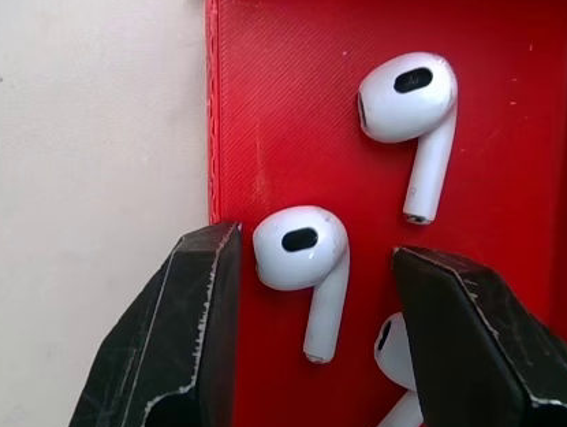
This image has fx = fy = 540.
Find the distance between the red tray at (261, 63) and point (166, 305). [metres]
0.052 m
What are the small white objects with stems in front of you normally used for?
Listening to audio
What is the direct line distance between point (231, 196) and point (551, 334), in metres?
0.060 m
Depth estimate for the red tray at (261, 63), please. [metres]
0.102 m
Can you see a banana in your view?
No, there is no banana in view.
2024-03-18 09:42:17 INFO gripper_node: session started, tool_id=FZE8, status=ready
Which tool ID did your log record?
The log recorded the tool ID FZE8.
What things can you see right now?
I can see three white earbuds, a red surface they are lying on, a pale surface to the left, and my two black gripper fingers.
